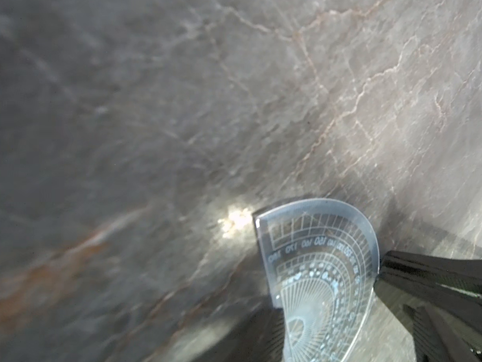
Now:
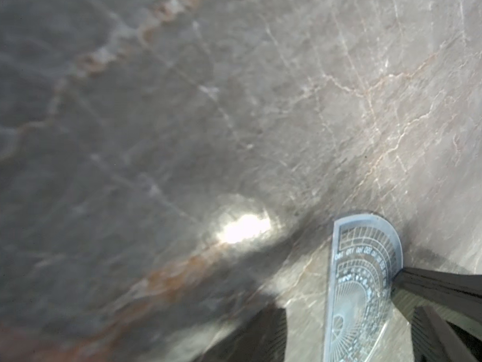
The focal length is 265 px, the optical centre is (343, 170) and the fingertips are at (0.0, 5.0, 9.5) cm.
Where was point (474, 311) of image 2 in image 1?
[461, 310]
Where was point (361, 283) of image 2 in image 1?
[319, 278]
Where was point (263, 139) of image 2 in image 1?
[124, 99]
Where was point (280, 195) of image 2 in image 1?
[174, 177]
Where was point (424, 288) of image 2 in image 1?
[405, 280]
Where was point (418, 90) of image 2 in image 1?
[378, 34]
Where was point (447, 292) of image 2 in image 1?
[432, 287]
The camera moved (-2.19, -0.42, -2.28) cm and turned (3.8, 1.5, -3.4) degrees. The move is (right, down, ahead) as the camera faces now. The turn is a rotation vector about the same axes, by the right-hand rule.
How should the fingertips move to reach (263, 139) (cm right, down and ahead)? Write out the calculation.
Same point in image 1: (124, 99)
Lens distortion: small
With the camera's turn undone = (124, 99) rotated by (-3.8, -1.5, 3.4) degrees = (120, 103)
Shift in x = 120 - 263 = -143 px
Pixels from centre = 120 - 343 = -223 px
Depth = (focal length * move right - pixels from centre * move ahead) / shift = (265 * (-2.19) - (-223) * (-2.28)) / (-143) = (-580.35 - 508.44) / (-143) = -1088.79 / (-143) = 7.6 cm
Right of the camera = (x - centre x) * depth / focal length = (263 - 343) * 7.6 / 265 = -2.3 cm
Down from the camera = (y - centre y) * depth / focal length = (139 - 170) * 7.6 / 265 = -0.9 cm
From the fingertips = (right, down, depth) - fingertips = (-2.3, -0.9, 7.6) - (0.0, 5.0, 9.5) = (-2.3, -5.9, -1.9) cm
Between the fingers? no
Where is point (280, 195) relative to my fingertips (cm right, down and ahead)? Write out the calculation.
Same point in image 1: (174, 177)
Lens distortion: small
With the camera's turn undone = (174, 177) rotated by (-3.8, -1.5, 3.4) degrees = (163, 184)
Shift in x = 163 - 280 = -117 px
Pixels from centre = 163 - 343 = -180 px
Depth = (focal length * move right - pixels from centre * move ahead) / shift = (265 * (-2.19) - (-180) * (-2.28)) / (-117) = (-580.35 - 410.4) / (-117) = -990.75 / (-117) = 8.5 cm
Right of the camera = (x - centre x) * depth / focal length = (280 - 343) * 8.5 / 265 = -2.0 cm
Down from the camera = (y - centre y) * depth / focal length = (195 - 170) * 8.5 / 265 = 0.8 cm
From the fingertips = (right, down, depth) - fingertips = (-2.0, 0.8, 8.5) - (0.0, 5.0, 9.5) = (-2.0, -4.2, -1.0) cm
Between the fingers? no
